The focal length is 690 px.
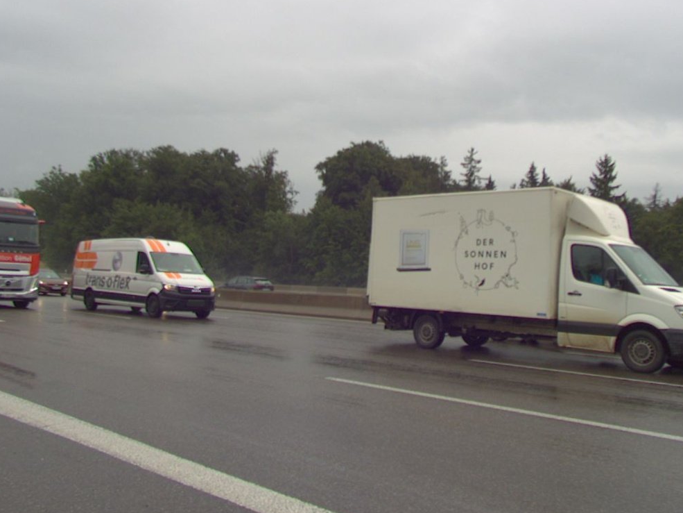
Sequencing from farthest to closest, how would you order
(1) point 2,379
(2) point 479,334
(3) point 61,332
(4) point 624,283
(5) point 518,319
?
(1) point 2,379
(3) point 61,332
(2) point 479,334
(5) point 518,319
(4) point 624,283

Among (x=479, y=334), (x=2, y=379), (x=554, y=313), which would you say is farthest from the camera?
(x=2, y=379)

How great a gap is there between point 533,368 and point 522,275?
1.92 metres

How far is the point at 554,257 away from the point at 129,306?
14833mm

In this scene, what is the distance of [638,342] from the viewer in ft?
37.5

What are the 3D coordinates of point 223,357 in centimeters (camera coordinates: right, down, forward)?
(-196, 163, 1146)

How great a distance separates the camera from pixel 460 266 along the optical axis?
44.7 ft

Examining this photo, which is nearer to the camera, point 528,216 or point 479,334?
point 528,216

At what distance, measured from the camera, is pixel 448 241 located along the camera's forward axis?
13.8m

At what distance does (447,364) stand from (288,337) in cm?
393

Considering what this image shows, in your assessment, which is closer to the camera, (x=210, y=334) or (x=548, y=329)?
(x=548, y=329)

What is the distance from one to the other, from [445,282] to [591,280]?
288 centimetres

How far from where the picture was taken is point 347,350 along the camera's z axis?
44.5 ft

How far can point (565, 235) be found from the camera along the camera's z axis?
41.0 feet

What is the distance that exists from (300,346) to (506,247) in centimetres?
444

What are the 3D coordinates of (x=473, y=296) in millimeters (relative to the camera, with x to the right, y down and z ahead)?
(2525, 748, 13339)

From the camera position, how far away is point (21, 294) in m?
23.8

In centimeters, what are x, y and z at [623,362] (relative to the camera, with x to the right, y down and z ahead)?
(465, 169, 1152)

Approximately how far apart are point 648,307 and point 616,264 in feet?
2.92

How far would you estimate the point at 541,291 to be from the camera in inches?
494

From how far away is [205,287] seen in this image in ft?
73.6

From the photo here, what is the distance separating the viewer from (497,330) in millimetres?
13664
